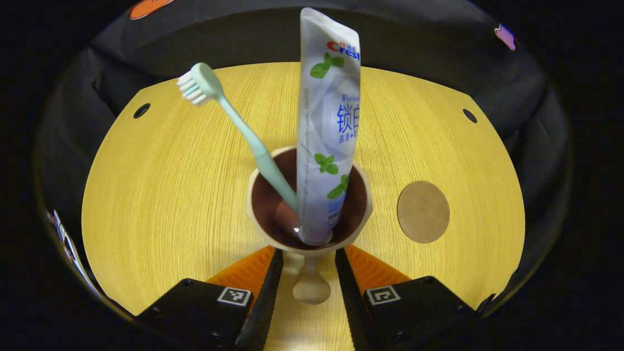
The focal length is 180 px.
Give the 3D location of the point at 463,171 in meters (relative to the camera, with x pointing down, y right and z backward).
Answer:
(-0.007, 0.285, -0.247)

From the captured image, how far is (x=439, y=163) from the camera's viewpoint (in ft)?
0.82

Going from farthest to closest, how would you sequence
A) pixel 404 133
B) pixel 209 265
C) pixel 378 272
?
1. pixel 404 133
2. pixel 209 265
3. pixel 378 272

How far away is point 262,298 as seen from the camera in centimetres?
6.6

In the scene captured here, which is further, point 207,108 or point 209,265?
point 207,108

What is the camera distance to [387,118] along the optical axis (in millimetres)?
288

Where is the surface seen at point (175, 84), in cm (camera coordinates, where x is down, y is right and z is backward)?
(-29.4, -39.0, -33.1)

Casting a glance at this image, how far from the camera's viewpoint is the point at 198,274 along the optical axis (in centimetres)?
16.1

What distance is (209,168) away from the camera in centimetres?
22.8

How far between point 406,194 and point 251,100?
31.9 centimetres

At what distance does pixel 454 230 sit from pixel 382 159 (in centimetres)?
17.8

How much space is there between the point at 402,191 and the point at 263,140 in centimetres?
21.7

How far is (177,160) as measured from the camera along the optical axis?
22.9 centimetres

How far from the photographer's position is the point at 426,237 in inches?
7.75

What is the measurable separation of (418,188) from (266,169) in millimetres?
220

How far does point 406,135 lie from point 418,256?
221 millimetres

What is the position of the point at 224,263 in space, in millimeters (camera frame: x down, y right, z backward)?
(122, -106, -174)

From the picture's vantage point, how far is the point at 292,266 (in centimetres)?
17.6

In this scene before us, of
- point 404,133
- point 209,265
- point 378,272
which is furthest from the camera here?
point 404,133

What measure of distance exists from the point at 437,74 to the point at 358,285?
1.997 ft

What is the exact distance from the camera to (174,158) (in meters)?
0.23

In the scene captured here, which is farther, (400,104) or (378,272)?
(400,104)

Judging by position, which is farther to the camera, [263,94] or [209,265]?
[263,94]
